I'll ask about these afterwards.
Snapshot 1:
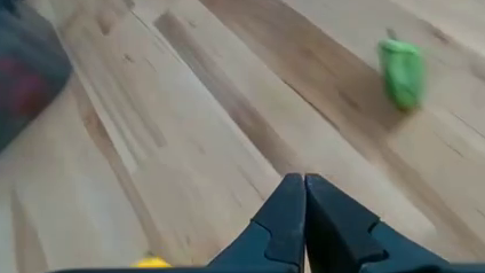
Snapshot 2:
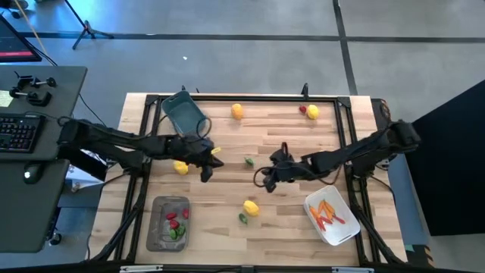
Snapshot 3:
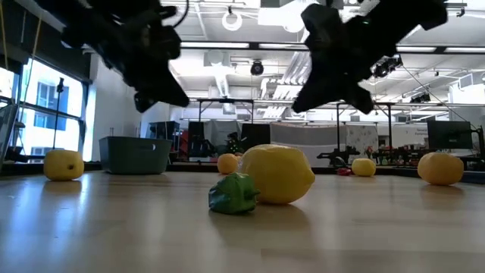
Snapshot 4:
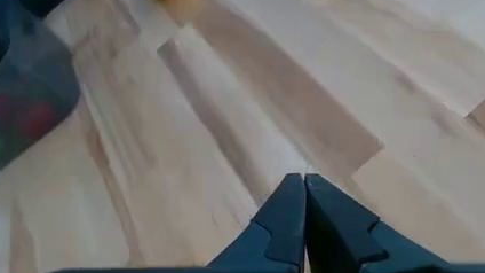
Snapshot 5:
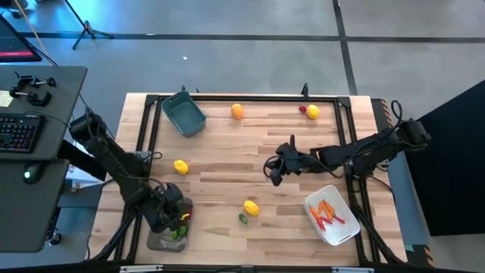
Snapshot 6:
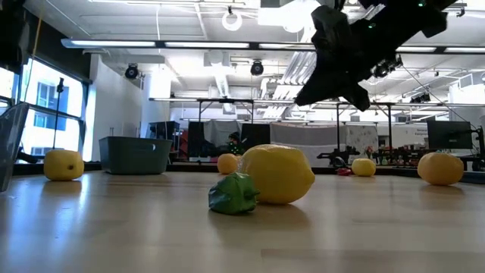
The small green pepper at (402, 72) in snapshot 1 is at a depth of 19 cm.
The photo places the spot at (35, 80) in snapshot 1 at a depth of 34 cm.
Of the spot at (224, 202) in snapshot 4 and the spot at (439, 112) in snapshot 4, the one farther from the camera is the spot at (224, 202) in snapshot 4.
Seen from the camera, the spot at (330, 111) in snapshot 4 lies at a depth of 25 cm.
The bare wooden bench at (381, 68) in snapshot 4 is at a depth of 25 cm.
